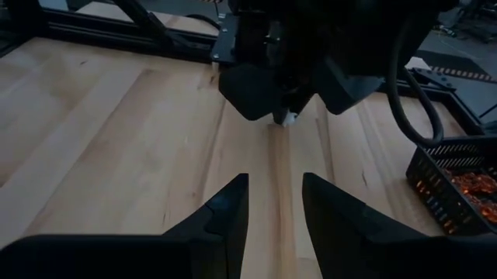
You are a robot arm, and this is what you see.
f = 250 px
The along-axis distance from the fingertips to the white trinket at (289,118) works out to 250 millimeters.
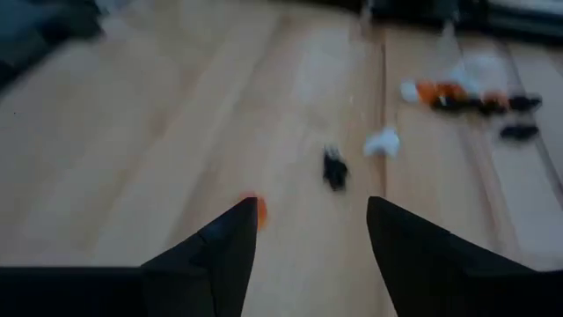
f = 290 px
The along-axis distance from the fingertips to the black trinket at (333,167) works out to 104 millimeters.
